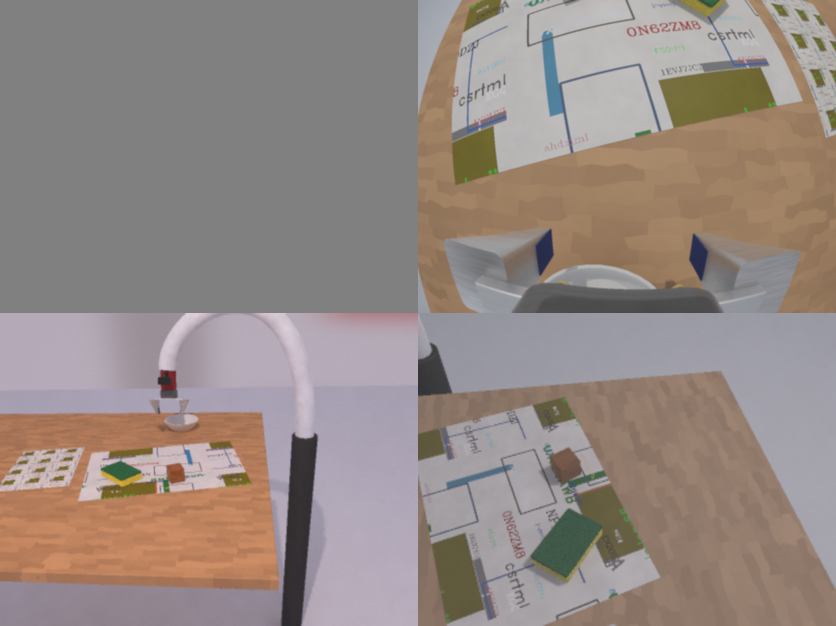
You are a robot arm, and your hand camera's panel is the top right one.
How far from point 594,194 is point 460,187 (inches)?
6.9 in.
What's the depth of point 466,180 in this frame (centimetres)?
20.4 cm.
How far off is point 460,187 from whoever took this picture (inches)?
8.0 in.
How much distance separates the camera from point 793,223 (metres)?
0.197 m.
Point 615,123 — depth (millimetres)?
213 mm.
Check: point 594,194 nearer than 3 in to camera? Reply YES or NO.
NO.
